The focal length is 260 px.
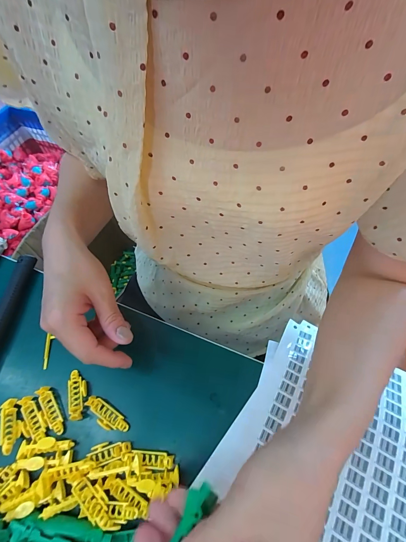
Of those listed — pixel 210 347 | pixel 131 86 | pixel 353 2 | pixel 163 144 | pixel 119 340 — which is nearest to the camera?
pixel 353 2

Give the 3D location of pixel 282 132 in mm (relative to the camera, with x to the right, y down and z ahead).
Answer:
(48, -85, 156)

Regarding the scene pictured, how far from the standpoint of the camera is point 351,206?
0.629 feet

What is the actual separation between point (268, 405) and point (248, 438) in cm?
3.6

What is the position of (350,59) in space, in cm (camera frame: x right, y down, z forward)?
(7.5, -10.8, 13.0)

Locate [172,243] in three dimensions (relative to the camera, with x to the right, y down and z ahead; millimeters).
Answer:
(-31, -28, 260)

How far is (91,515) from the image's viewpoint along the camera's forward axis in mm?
211

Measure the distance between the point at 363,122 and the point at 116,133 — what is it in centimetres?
15.2

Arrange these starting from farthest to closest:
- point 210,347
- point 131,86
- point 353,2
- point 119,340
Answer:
point 210,347
point 119,340
point 131,86
point 353,2

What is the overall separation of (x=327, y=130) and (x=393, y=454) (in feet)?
0.952

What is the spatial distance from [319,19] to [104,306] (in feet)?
0.793

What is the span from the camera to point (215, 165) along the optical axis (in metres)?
0.178

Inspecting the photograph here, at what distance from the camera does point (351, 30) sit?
4.83 inches

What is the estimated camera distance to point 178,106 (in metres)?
0.157

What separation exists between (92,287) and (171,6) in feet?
0.655

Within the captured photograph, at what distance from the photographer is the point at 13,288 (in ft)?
1.054

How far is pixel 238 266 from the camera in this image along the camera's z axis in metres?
0.286

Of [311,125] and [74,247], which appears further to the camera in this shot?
[74,247]

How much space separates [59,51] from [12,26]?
0.037 meters

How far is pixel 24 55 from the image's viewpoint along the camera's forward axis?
0.593 ft

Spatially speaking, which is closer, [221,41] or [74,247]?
[221,41]

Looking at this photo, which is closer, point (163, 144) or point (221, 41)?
point (221, 41)

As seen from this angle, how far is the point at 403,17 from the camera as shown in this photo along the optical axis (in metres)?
0.119
